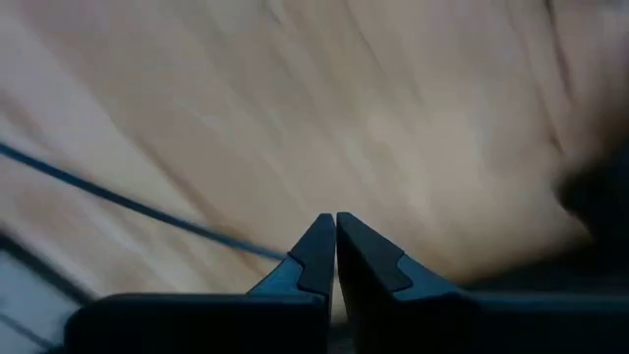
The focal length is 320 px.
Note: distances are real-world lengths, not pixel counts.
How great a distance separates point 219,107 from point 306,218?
67mm

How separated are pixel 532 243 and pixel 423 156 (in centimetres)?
8.5

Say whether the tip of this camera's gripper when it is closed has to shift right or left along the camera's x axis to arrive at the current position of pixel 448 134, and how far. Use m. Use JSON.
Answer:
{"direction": "right", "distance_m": 0.046}

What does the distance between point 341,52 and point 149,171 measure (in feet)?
0.325

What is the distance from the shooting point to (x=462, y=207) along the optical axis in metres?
0.154

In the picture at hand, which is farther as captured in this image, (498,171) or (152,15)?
(498,171)

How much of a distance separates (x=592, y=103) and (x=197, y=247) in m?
0.192

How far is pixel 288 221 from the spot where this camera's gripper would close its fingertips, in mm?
56

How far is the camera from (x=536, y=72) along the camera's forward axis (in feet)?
0.396

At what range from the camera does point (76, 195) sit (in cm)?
15.0

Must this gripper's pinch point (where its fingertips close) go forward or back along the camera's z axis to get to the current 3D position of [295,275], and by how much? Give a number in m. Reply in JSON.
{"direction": "back", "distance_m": 0.045}

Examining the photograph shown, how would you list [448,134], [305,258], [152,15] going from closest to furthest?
[305,258] → [152,15] → [448,134]

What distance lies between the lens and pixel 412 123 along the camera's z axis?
0.132 m

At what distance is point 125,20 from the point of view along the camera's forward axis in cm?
11.2

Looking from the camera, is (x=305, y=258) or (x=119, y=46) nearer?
(x=305, y=258)

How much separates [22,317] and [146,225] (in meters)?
0.121

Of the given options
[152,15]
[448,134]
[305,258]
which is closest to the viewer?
[305,258]

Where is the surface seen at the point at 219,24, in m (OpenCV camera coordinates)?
(-0.034, -0.055, 0.113)

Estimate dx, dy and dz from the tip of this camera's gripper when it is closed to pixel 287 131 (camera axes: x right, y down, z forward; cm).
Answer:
(-2.2, -3.8, 2.5)

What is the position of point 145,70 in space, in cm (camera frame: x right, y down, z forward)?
(-6.4, -4.1, 12.1)

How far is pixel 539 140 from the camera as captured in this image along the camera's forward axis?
0.136m

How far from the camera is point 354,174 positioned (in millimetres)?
145

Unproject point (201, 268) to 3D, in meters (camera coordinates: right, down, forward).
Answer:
(-0.062, 0.050, 0.176)

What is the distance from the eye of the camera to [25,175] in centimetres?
14.4

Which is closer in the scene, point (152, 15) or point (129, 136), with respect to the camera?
point (152, 15)

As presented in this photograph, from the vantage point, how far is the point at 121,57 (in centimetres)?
11.9

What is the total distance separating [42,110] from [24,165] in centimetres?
3.3
